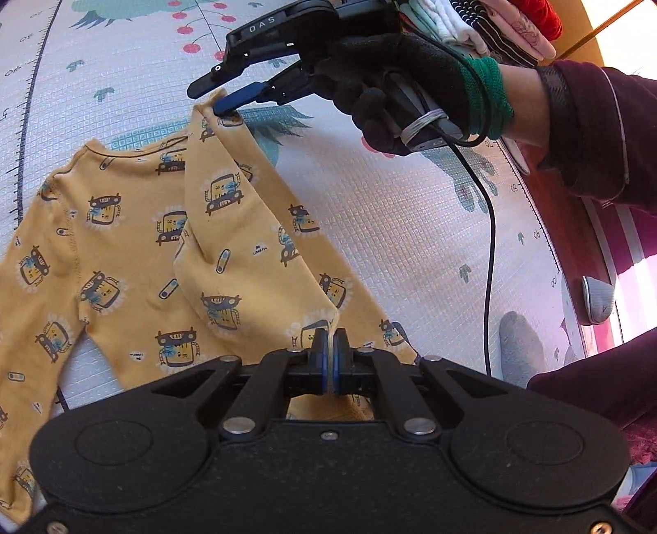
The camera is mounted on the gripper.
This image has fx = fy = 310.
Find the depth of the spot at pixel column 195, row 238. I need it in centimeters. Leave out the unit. 21.2
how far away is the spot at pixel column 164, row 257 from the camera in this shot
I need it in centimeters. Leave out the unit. 21.8
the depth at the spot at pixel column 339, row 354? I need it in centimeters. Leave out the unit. 11.0
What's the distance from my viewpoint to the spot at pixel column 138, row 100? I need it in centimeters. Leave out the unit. 24.4
